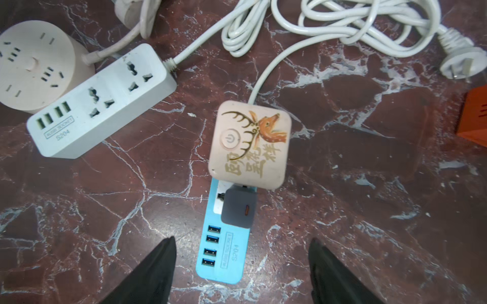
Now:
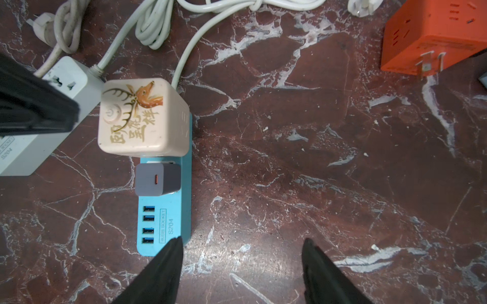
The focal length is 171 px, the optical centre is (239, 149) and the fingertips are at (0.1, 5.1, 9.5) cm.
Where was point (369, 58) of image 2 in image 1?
[447, 120]
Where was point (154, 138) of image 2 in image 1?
[272, 177]
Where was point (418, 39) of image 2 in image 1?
out of view
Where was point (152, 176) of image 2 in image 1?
[243, 206]
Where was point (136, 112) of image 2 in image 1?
[256, 143]
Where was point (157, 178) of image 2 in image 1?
[248, 209]
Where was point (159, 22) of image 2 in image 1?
[250, 32]
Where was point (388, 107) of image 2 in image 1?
[456, 172]
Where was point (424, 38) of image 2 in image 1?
out of view
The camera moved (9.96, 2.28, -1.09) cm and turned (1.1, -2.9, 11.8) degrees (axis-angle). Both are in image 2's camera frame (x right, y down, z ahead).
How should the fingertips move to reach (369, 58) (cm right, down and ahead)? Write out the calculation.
Same point in image 1: (447, 120)
Lens distortion: small
With the camera's turn undone = (447, 120) rotated by (-1.1, 2.9, -11.8) degrees = (458, 76)
Parallax in x = 458 - 369 = 89 px
Pixels from centre = 458 - 239 = 219 px
Depth = (focal length × move right - pixels from centre × move ahead) / parallax = (171 × 9.96 - 219 × (-1.09)) / 89 = (1703.16 - (-238.71)) / 89 = 1941.87 / 89 = 21.8 cm
Right of the camera ≈ 16.7 cm
Down from the camera ≈ -10.9 cm
From the fingertips = (right, down, depth) - fingertips = (16.7, -10.9, 21.8) - (0.1, 5.1, 9.5) = (16.6, -16.0, 12.3) cm
Between the fingers? no
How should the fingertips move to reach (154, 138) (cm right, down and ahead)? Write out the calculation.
Same point in image 1: (272, 177)
Lens distortion: small
With the camera's turn undone = (272, 177) rotated by (-1.1, 2.9, -11.8) degrees = (287, 172)
Parallax in x = 287 - 154 = 133 px
Pixels from centre = 287 - 239 = 48 px
Depth = (focal length × move right - pixels from centre × move ahead) / parallax = (171 × 9.96 - 48 × (-1.09)) / 133 = (1703.16 - (-52.32)) / 133 = 1755.48 / 133 = 13.2 cm
Right of the camera = (x - centre x) × depth / focal length = (154 - 239) × 13.2 / 171 = -6.6 cm
Down from the camera = (y - centre y) × depth / focal length = (138 - 149) × 13.2 / 171 = -0.8 cm
From the fingertips = (right, down, depth) - fingertips = (-6.6, -0.8, 13.2) - (0.1, 5.1, 9.5) = (-6.7, -5.9, 3.7) cm
Between the fingers? no
